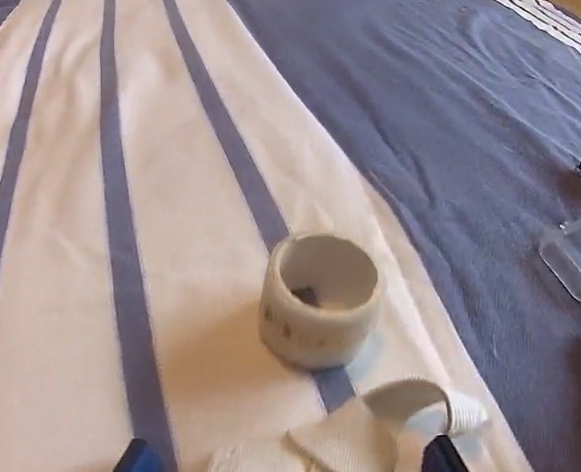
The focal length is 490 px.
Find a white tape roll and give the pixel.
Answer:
(321, 302)

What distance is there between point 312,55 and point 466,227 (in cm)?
17.3

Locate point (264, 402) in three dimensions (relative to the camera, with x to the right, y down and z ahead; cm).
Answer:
(-0.7, 4.5, 12.8)

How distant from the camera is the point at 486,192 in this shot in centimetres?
21.5

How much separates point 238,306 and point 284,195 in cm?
5.7

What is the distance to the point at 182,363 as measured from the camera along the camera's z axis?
5.30 inches

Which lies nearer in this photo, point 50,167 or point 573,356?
point 573,356

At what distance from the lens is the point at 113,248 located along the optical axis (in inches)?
6.55

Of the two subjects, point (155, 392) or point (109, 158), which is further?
point (109, 158)

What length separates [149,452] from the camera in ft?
0.341

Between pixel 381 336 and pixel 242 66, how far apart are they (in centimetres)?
20.3

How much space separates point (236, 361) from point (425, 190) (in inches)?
4.58

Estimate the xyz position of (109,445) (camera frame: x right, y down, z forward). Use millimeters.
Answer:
(-47, 53, 113)

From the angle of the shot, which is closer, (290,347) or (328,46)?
(290,347)

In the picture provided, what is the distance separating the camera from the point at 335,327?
0.403ft

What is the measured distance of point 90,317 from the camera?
143 millimetres

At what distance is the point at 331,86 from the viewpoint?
0.276 metres

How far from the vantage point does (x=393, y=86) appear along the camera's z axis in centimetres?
28.7
